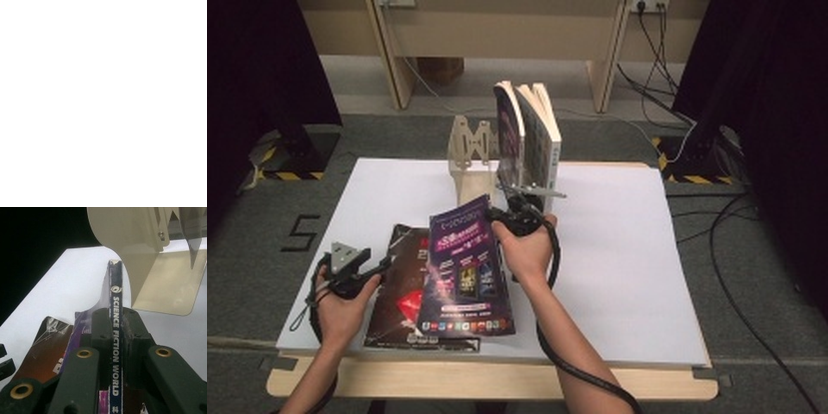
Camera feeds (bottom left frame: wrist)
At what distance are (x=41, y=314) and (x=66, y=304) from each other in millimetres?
60

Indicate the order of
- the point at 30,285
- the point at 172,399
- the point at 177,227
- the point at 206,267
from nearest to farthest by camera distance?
the point at 172,399, the point at 206,267, the point at 177,227, the point at 30,285

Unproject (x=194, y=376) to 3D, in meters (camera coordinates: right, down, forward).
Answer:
(0.029, 0.021, 0.062)

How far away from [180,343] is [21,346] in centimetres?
27.4

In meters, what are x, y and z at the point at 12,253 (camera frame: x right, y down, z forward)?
(-0.578, -0.358, 1.164)

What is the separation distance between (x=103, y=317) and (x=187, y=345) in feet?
0.524

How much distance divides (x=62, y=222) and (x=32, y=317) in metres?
1.254

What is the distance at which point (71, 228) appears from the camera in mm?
1455

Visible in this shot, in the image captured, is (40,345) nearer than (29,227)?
Yes

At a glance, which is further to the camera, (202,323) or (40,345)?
(40,345)

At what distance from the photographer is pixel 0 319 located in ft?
3.766

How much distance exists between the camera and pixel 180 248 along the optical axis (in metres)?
0.334

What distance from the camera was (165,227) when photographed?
317mm

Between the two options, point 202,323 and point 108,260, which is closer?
point 202,323

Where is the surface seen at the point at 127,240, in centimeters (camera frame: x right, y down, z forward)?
(3.3, -9.8, 26.2)

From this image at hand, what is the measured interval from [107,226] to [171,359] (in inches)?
7.66

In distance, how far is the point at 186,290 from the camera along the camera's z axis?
27.1 centimetres

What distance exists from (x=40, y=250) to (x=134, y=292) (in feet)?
4.006

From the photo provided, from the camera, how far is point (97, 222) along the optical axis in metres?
0.210

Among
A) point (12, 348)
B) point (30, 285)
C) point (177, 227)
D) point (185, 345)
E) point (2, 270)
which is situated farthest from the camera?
point (30, 285)

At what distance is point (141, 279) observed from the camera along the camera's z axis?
0.310 m

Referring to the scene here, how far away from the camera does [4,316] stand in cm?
116.3

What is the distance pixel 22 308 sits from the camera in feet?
1.418
